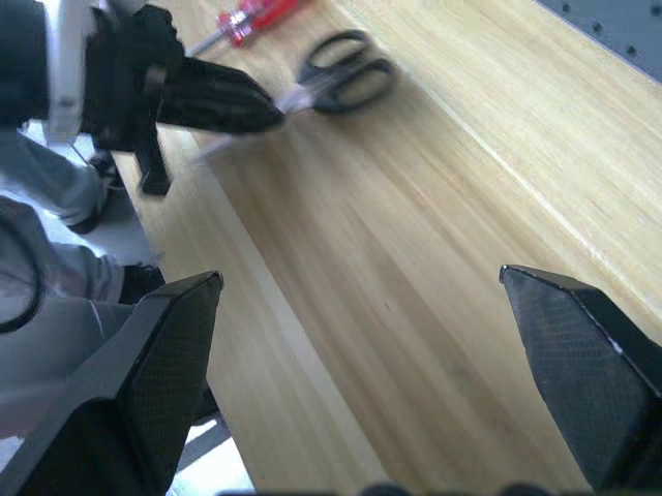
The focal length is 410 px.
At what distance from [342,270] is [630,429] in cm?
15.7

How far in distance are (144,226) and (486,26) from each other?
0.816 ft

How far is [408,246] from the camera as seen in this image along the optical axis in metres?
0.21

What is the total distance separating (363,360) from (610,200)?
0.15m

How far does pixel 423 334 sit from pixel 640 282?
0.10m

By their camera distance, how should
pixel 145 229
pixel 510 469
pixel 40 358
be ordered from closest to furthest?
pixel 510 469 < pixel 145 229 < pixel 40 358

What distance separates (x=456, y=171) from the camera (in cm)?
22.2

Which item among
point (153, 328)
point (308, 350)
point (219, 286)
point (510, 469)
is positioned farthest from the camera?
point (308, 350)

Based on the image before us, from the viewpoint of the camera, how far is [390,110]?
245 mm

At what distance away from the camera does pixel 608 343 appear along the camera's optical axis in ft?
0.22

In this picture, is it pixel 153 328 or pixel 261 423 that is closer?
pixel 153 328

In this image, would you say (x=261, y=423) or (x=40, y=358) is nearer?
(x=261, y=423)

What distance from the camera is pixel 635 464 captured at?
63mm

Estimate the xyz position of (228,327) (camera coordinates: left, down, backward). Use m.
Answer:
(0.051, 0.042, -0.214)

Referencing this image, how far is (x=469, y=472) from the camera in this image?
171 mm

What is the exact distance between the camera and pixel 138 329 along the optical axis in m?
0.07

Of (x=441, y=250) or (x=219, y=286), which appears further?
(x=441, y=250)

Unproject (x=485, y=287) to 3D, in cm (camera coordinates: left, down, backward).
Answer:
(-7.7, 2.0, -19.7)

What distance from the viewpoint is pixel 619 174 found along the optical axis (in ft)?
0.68

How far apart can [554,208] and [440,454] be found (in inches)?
5.18

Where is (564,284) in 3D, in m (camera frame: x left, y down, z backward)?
(-0.048, 0.008, -0.082)

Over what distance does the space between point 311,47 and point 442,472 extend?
260 mm

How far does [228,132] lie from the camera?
0.767 ft
